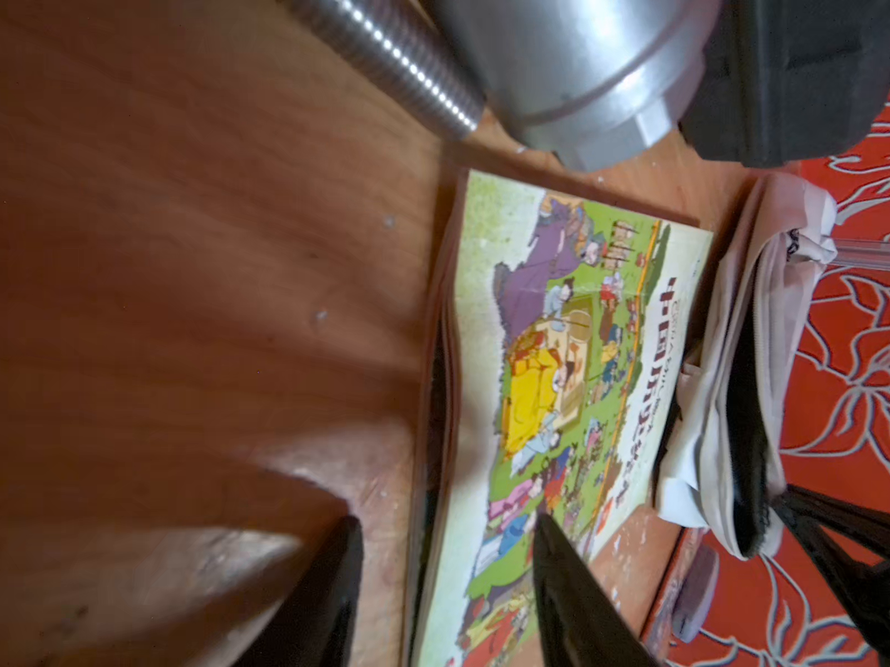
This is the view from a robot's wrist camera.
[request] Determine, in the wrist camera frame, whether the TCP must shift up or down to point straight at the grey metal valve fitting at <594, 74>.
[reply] up
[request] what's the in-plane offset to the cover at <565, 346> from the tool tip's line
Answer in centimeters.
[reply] right by 4.5 centimetres, up by 1.9 centimetres
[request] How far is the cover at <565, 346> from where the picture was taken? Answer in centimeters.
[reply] 13.6 centimetres
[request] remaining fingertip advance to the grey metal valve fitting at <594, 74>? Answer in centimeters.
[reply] 1.6 centimetres
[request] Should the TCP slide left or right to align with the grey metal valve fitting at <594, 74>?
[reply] right
